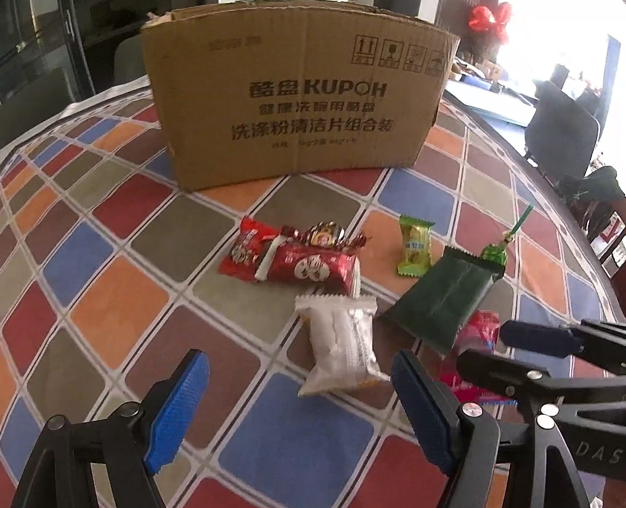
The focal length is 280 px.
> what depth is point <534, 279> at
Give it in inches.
8.1 inches
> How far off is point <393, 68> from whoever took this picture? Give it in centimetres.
17.2 centimetres
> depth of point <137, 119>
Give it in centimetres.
32.4 centimetres
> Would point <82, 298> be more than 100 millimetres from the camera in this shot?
Yes
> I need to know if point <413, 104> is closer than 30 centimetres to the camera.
Yes
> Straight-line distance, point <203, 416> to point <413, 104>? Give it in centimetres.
27.0 centimetres
